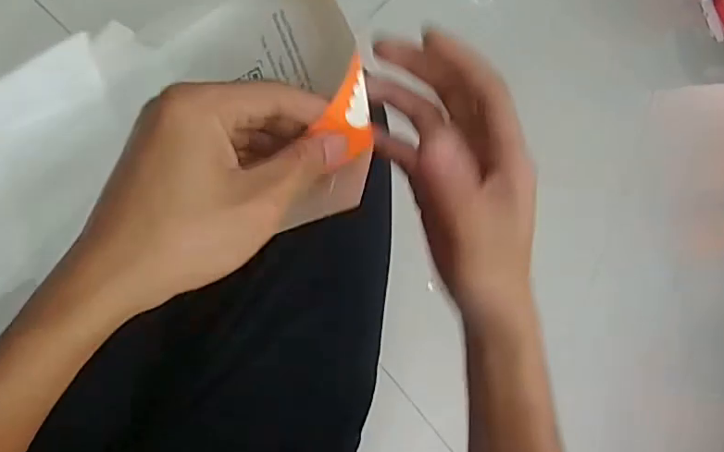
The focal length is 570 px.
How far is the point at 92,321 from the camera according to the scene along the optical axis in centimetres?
19.6

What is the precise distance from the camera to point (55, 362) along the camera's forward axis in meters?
0.197

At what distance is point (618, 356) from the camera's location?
924mm

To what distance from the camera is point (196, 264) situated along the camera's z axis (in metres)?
0.211

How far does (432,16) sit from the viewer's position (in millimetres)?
1101

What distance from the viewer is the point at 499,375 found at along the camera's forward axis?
309 millimetres

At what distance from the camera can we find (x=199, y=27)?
31.5cm

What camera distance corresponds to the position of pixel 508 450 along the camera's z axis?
1.033 feet

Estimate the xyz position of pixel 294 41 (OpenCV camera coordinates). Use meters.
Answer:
(-0.032, -0.099, 0.292)

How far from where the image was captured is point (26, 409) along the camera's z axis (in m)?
0.204
